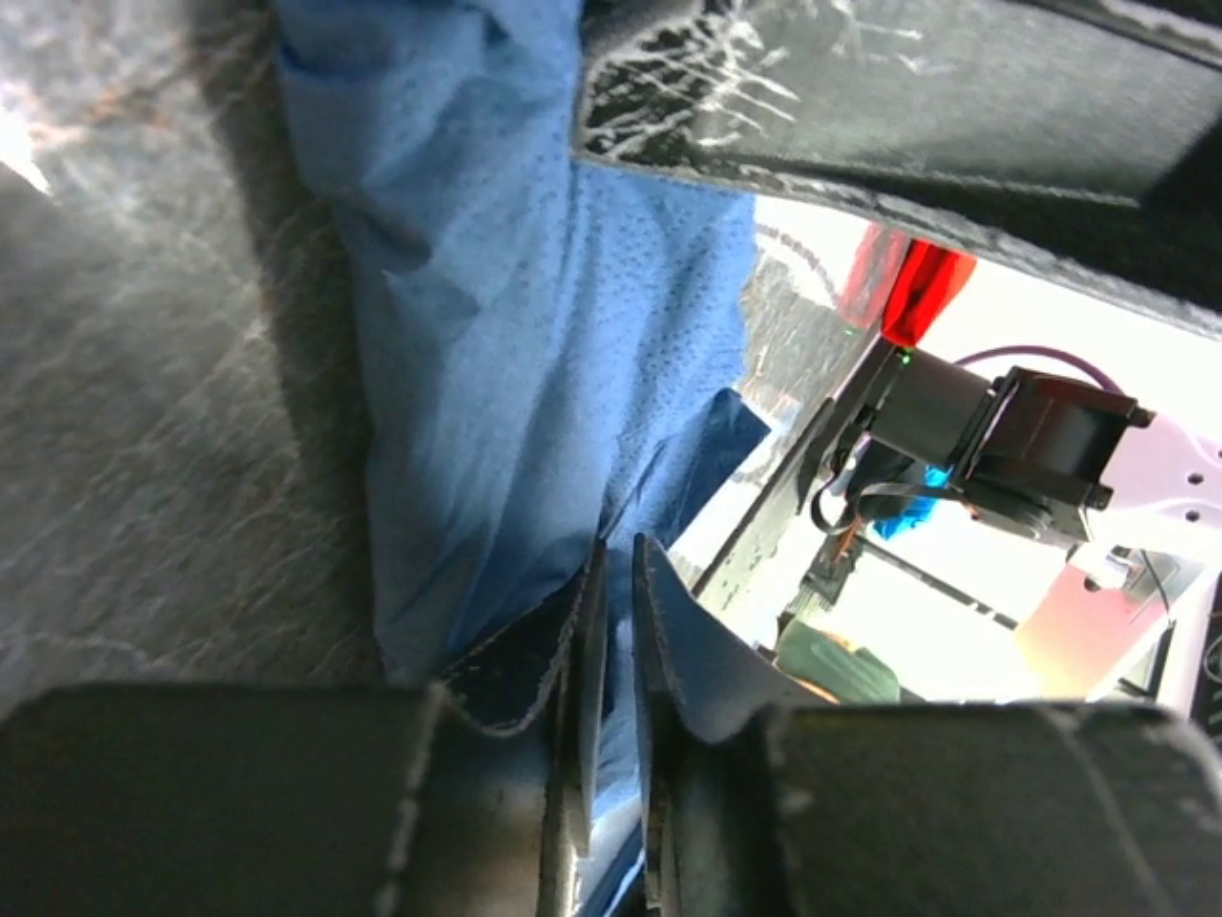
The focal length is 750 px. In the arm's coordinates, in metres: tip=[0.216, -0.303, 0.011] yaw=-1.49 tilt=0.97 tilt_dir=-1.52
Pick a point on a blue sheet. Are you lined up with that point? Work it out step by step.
Blue sheet: pixel (548, 323)
Going straight down, the gripper lands at: (582, 536)
Gap right in the picture ≈ -0.017 m
Gap up in the picture ≈ 0.075 m
Picture right, in the arm's axes = (cos(yaw), sin(yaw)) = (cos(-1.49), sin(-1.49)) = (0.081, -0.997)
Picture up, in the arm's axes = (-sin(yaw), cos(yaw)) = (0.997, 0.081)
Move = gap right × picture right + gap up × picture up = -0.017 × (0.081, -0.997) + 0.075 × (0.997, 0.081) = (0.073, 0.023) m
New position = tip + move = (0.216, -0.303) + (0.073, 0.023) = (0.289, -0.280) m
Length of the move = √(0.073² + 0.023²) = 0.077 m
Lined up (within 0.02 m)? 0.077 ≥ 0.02, so no
